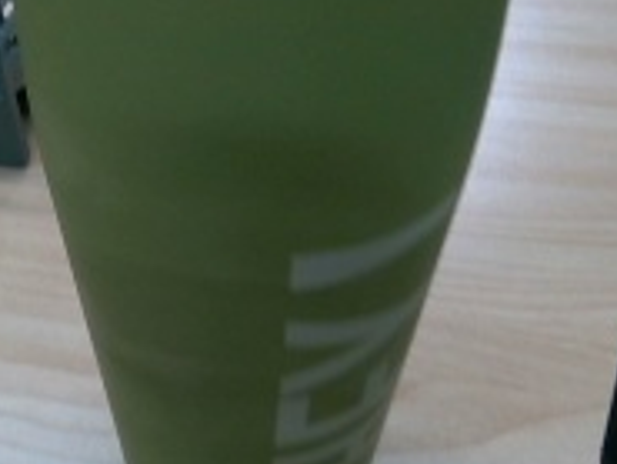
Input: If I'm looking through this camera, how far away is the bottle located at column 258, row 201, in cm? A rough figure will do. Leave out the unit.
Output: 9
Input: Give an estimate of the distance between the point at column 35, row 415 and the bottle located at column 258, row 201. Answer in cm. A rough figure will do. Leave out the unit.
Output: 16
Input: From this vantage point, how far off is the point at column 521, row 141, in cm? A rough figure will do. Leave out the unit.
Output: 32
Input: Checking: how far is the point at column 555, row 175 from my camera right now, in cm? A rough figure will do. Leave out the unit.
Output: 31
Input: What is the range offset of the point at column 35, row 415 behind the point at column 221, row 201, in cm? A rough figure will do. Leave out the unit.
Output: 13
